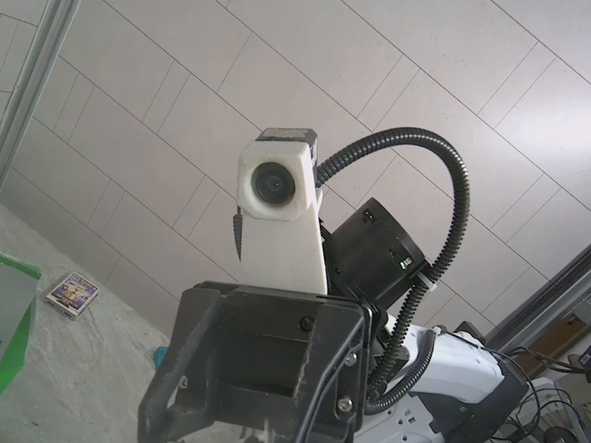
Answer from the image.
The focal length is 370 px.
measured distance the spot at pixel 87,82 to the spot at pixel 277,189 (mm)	677
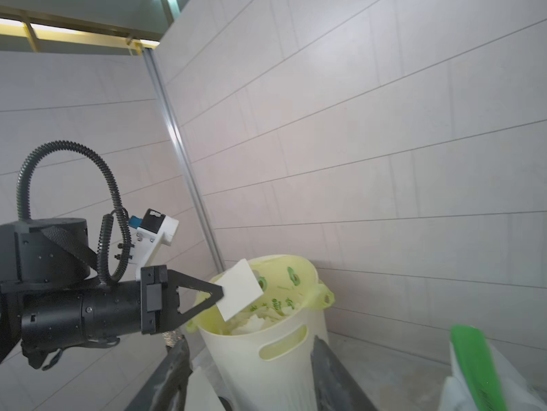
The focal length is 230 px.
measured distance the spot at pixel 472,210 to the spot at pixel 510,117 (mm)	144
